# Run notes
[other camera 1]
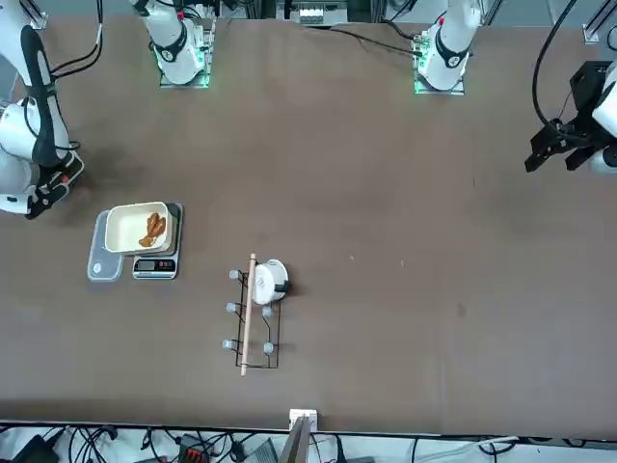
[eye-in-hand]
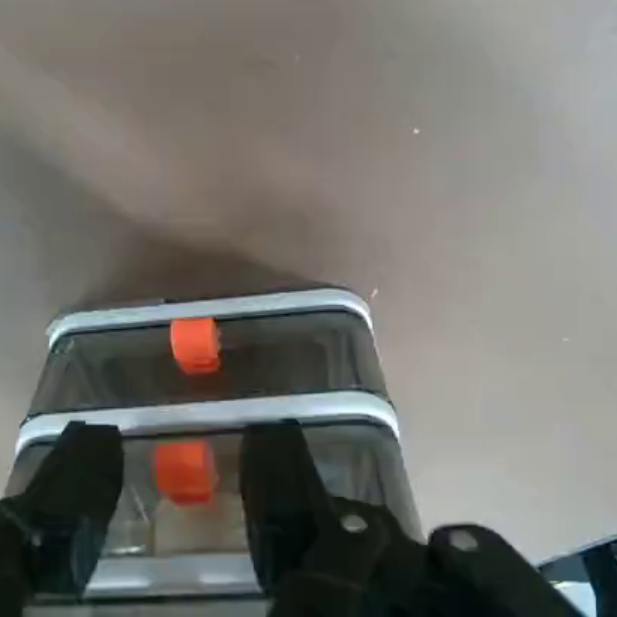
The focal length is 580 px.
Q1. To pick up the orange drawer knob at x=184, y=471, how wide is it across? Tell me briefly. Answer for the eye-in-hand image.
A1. The real width of the orange drawer knob at x=184, y=471 is roughly 1.7cm.

